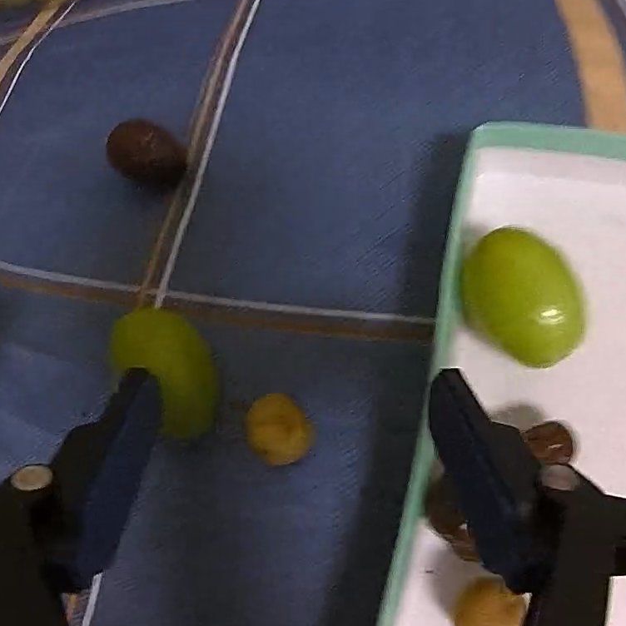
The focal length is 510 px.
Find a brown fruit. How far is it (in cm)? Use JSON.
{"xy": [145, 155], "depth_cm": 23.7}
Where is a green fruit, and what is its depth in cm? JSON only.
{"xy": [522, 309], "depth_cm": 14.7}
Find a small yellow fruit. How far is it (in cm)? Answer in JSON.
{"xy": [489, 613], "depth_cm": 11.3}
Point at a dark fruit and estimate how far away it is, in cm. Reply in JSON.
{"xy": [547, 442], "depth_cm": 13.7}
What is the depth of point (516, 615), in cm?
11.0
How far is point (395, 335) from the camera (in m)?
0.187
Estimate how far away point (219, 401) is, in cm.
19.2
